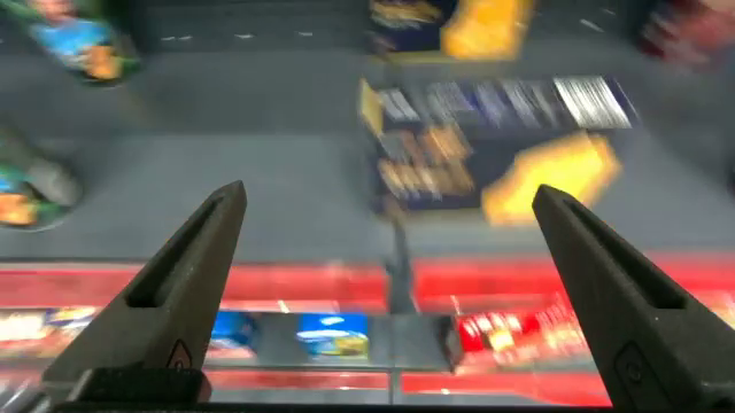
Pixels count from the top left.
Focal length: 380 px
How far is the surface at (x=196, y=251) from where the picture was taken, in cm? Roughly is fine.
Around 9 cm.
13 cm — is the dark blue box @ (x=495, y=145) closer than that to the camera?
No.
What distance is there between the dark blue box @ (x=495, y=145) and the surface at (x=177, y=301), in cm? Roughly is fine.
Around 19 cm.
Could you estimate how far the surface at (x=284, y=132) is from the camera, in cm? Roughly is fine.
Around 36 cm.
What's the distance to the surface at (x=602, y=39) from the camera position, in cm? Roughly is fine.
Around 41 cm.
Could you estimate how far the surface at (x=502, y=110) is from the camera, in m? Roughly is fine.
Around 0.22 m.
